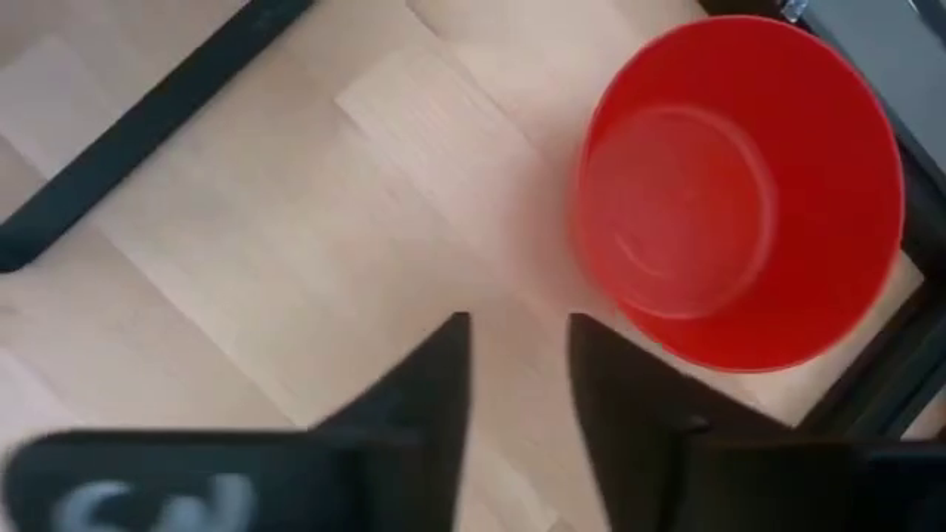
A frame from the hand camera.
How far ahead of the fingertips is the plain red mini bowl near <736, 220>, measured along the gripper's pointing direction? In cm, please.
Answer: Approx. 10.6 centimetres.
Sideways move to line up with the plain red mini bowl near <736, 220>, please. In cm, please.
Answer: 10.5 centimetres right to line up with the plain red mini bowl near <736, 220>.
